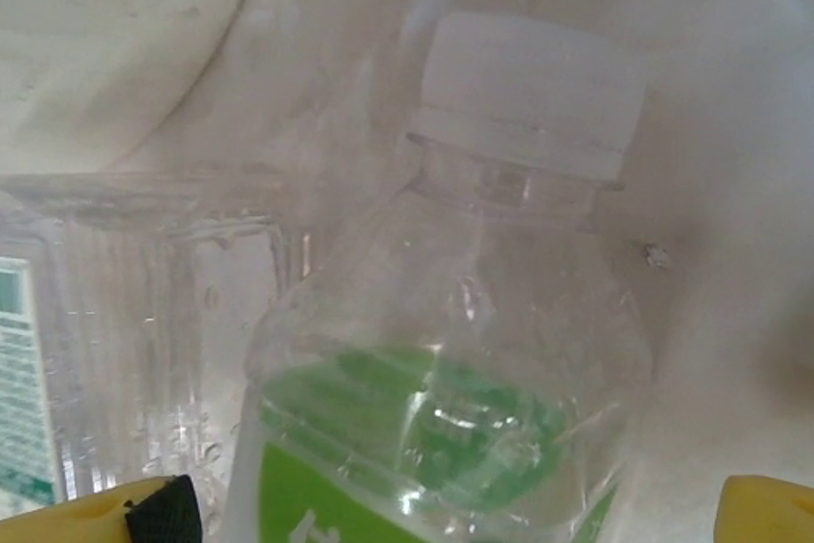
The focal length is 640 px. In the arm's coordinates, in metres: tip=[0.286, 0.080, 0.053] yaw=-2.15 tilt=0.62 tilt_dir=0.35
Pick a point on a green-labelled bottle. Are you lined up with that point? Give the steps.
Green-labelled bottle: at (454, 425)
Going straight down, the gripper lands at: (457, 508)
Error right in the picture ~ 0.004 m
Error up in the picture ~ 0.016 m
Picture right, in the arm's axes = (cos(yaw), sin(yaw)) = (cos(-2.15), sin(-2.15)) = (-0.547, -0.837)
Picture up, in the arm's axes = (-sin(yaw), cos(yaw)) = (0.837, -0.547)
Move = error right * picture right + error up * picture up = 0.004 * (-0.547, -0.837) + 0.016 * (0.837, -0.547) = (0.011, -0.012) m
Goal = tip + move = (0.286, 0.080) + (0.011, -0.012) = (0.297, 0.068) m
Length of the move = sqrt(0.011**2 + (-0.012)**2) = 0.016 m
Lined up (within 0.02 m)? 0.016 < 0.02, so yes
